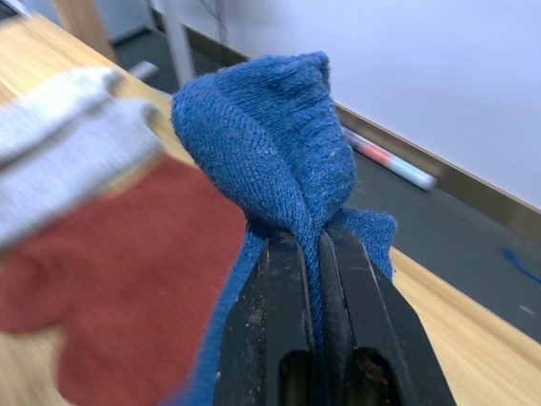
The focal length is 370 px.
The distance between the camera and the blue sock near (265, 150) comes out to 4.1 inches.
The direct distance between the blue sock near (265, 150) and the surface at (331, 126) works out to 1.0 inches.
In this image, the depth of the surface at (290, 143) is roughly 4.4 inches.
Relative to the camera, the surface at (118, 270) sits at a depth of 9.1 inches.
